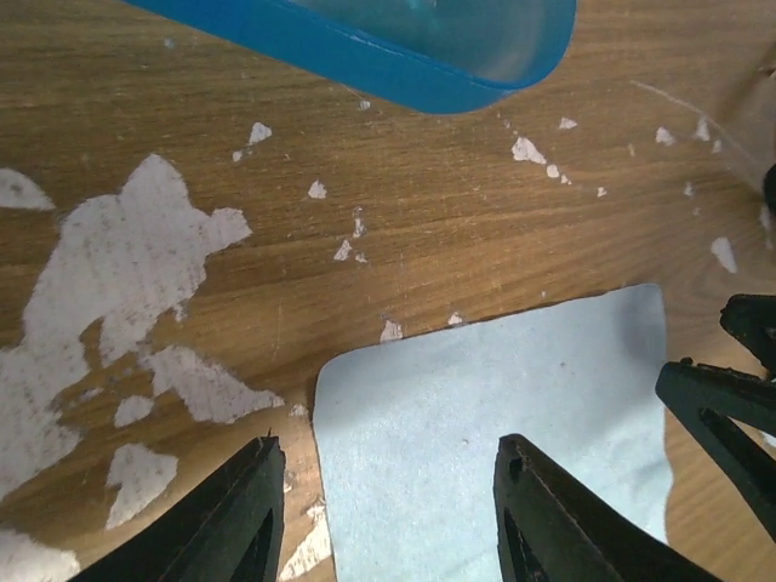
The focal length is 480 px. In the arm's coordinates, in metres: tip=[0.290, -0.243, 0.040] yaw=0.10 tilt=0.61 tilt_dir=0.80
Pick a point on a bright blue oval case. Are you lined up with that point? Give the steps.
Bright blue oval case: pixel (400, 49)
Going straight down, the gripper lands at: (334, 424)
Offset right in the picture ≈ 0.004 m
Offset up in the picture ≈ 0.082 m
Picture right, in the arm's axes = (cos(yaw), sin(yaw)) = (cos(0.10), sin(0.10)) = (0.995, 0.100)
Picture up, in the arm's axes = (-sin(yaw), cos(yaw)) = (-0.100, 0.995)
Move = offset right × picture right + offset up × picture up = 0.004 × (0.995, 0.100) + 0.082 × (-0.100, 0.995) = (-0.004, 0.082) m
Goal = tip + move = (0.290, -0.243) + (-0.004, 0.082) = (0.286, -0.161) m
Distance to move = √((-0.004)² + 0.082²) = 0.082 m
Lined up (within 0.02 m)? 0.082 ≥ 0.02, so no
